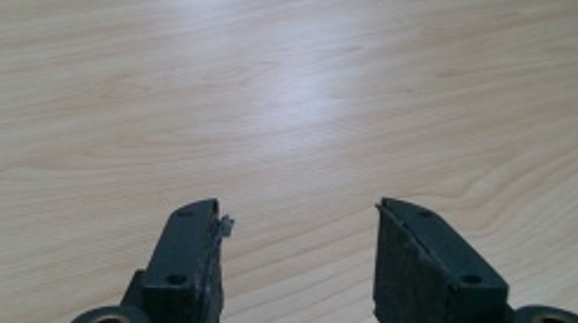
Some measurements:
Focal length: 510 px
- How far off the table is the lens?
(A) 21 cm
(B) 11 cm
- A
